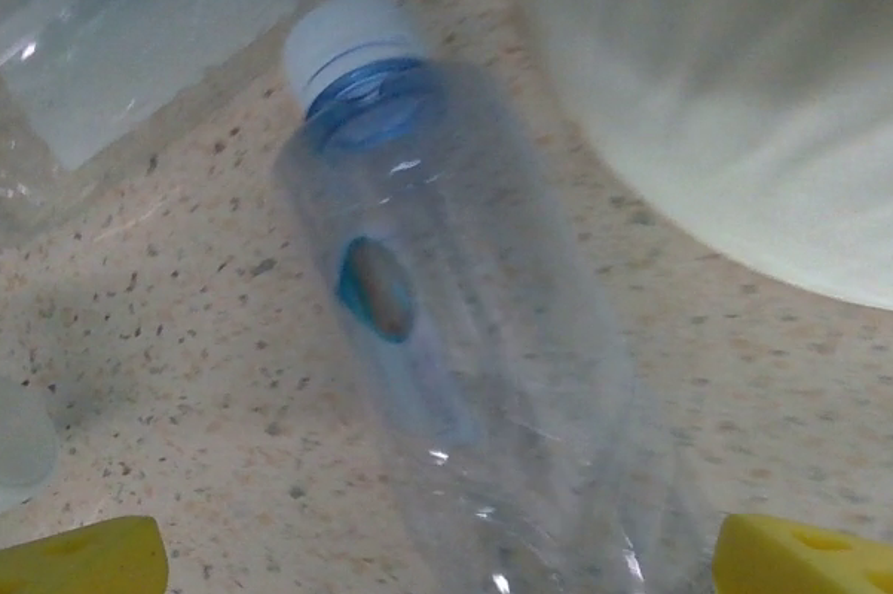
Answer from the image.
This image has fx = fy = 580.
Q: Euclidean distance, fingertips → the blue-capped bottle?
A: 65 millimeters
